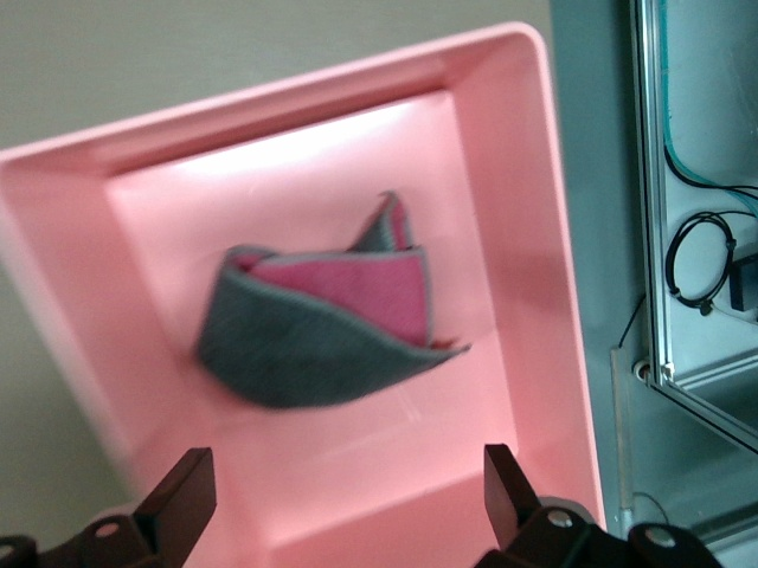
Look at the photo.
- the pink bin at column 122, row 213 vertical offset from gripper line, tool frame: 9.0 cm up
- the pink bin forward offset from fingertips along the tool axis: 12.3 cm
